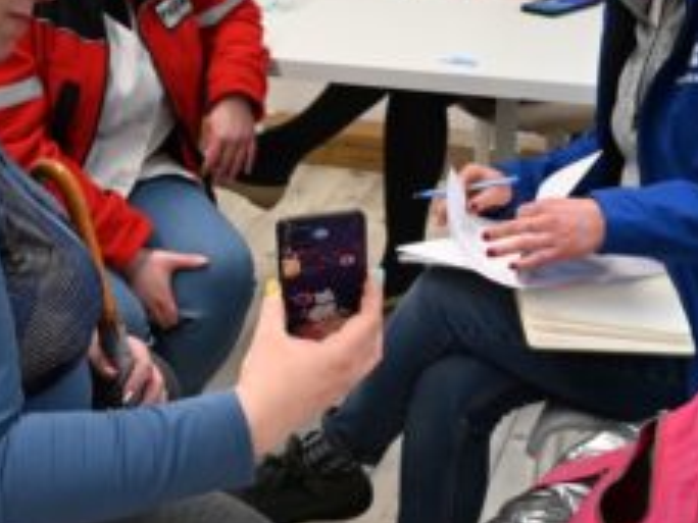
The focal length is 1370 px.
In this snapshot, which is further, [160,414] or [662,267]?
[662,267]

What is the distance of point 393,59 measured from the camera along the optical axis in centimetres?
232

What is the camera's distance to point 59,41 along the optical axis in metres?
1.96

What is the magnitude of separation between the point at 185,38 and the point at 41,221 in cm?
107

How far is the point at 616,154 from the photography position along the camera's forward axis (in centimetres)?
184

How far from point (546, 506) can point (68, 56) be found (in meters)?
1.00

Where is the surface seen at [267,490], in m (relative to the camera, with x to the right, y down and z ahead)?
(-0.13, 0.36, 2.17)

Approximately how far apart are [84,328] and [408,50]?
4.26 ft

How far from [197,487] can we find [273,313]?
20cm

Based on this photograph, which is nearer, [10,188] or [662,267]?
[10,188]

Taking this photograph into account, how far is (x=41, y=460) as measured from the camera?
1018 mm

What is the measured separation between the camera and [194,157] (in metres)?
2.27

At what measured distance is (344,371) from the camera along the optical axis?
1193mm

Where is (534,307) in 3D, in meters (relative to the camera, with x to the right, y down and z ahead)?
(0.21, 0.05, 1.58)

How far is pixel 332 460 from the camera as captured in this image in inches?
86.0

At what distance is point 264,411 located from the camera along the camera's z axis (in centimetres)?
112

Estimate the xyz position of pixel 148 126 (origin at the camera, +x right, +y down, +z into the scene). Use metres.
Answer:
(-0.32, -0.22, 2.17)

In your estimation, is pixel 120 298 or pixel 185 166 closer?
pixel 120 298

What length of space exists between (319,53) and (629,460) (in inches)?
49.0

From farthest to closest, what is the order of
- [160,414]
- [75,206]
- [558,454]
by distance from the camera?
[558,454], [75,206], [160,414]

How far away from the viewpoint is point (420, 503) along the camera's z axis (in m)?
1.78

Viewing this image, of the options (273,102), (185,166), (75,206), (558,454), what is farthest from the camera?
(273,102)

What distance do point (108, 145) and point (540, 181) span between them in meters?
0.68
